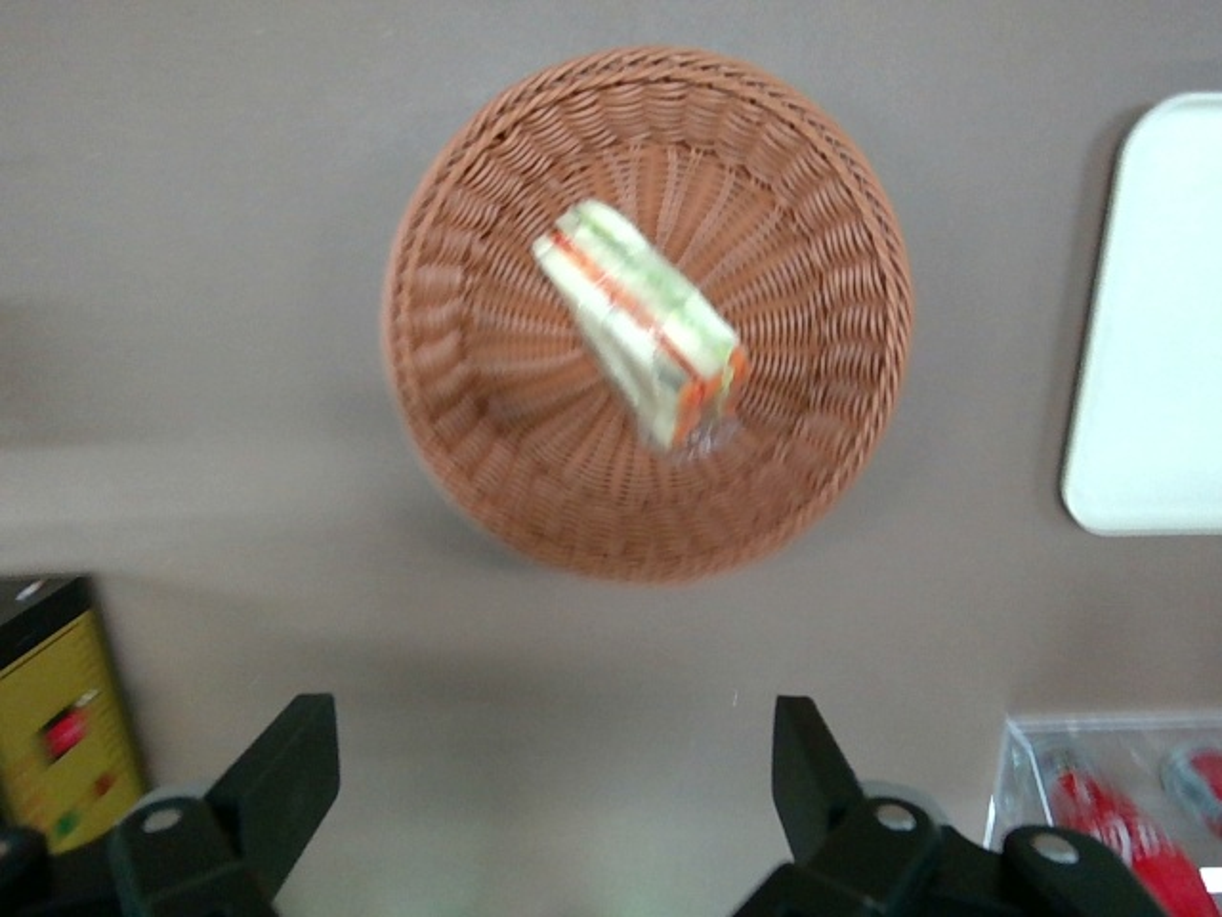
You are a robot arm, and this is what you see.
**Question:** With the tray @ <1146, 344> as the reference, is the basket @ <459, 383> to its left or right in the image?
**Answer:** Left

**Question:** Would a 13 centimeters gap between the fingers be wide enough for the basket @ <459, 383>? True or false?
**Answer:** False

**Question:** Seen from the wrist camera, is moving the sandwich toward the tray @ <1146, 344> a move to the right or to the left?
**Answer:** Right

